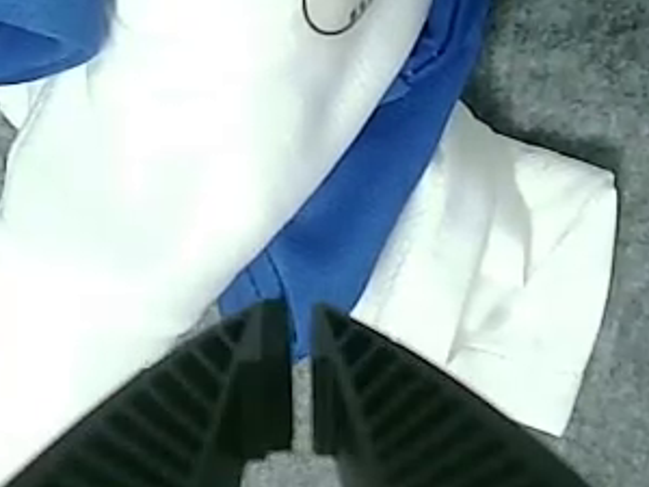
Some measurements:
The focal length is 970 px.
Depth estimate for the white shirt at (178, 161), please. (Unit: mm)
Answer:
It's 177 millimeters away.
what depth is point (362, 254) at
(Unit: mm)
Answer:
I'd say 200 millimeters.
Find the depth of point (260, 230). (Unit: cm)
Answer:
18.3 centimeters.
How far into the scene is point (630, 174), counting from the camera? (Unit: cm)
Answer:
Around 23.4 centimeters.
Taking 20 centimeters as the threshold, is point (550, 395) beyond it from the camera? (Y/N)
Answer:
Y
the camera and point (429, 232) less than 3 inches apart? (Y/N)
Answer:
N
